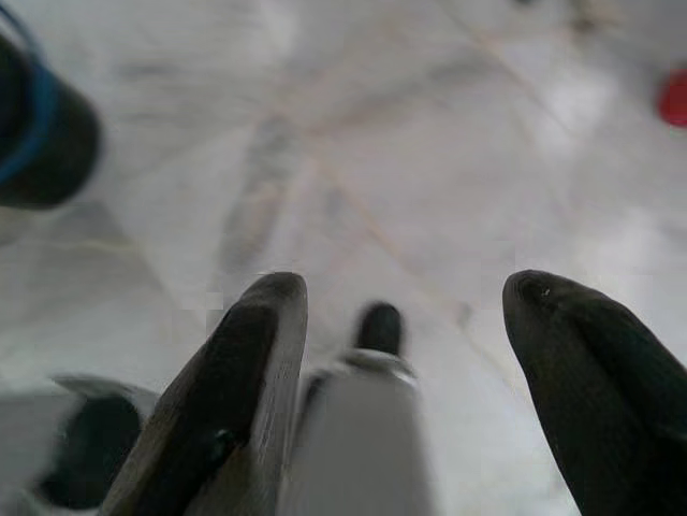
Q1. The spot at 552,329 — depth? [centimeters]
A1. 7.7 cm

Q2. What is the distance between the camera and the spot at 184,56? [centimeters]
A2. 78.4 cm

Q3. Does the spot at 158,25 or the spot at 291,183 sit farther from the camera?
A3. the spot at 158,25

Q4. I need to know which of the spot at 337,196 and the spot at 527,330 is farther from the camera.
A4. the spot at 337,196

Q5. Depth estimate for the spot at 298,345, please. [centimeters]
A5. 9.5 cm

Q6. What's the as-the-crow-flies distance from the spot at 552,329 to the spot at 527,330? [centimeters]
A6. 1.2 cm

